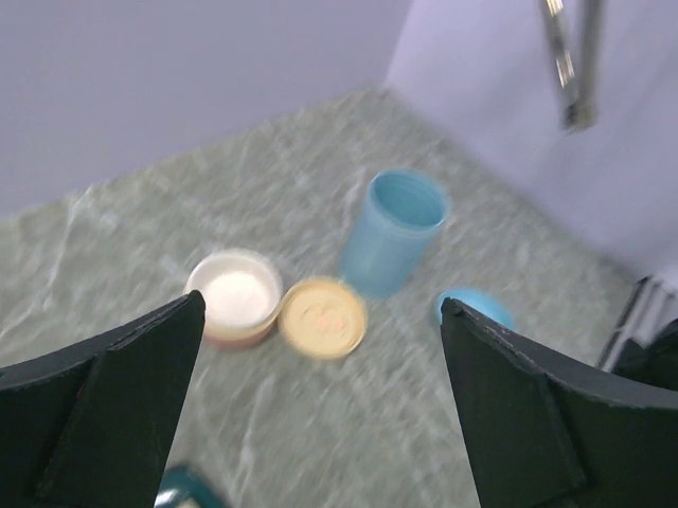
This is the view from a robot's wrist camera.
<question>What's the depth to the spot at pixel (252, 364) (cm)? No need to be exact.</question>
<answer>51</answer>
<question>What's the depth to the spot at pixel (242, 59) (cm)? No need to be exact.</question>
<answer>66</answer>
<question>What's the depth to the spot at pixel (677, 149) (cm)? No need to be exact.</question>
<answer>68</answer>
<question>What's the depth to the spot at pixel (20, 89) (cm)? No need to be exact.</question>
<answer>47</answer>
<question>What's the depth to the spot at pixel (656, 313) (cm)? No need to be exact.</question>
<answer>74</answer>
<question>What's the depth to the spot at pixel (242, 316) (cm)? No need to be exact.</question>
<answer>52</answer>
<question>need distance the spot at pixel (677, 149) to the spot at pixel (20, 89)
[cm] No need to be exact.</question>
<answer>95</answer>
